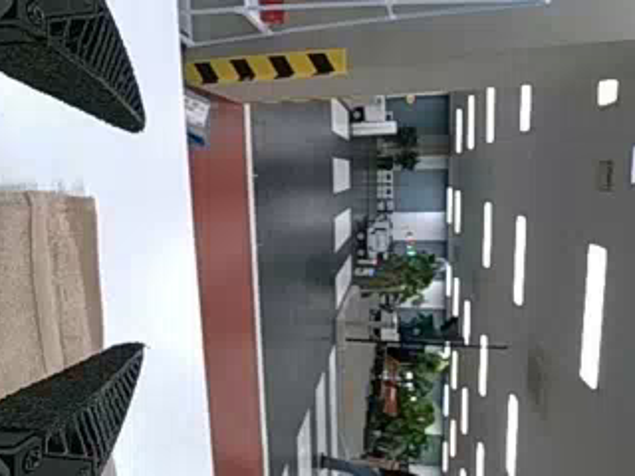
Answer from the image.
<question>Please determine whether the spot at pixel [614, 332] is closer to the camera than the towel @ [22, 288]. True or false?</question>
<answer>False.</answer>
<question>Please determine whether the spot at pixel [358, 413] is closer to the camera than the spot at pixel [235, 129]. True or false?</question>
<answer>False.</answer>
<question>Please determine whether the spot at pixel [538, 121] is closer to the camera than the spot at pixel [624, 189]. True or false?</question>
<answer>False.</answer>
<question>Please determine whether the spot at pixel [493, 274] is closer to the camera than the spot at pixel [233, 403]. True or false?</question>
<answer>False.</answer>
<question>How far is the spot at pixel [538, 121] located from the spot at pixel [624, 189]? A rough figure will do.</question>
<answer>approx 2.4m</answer>
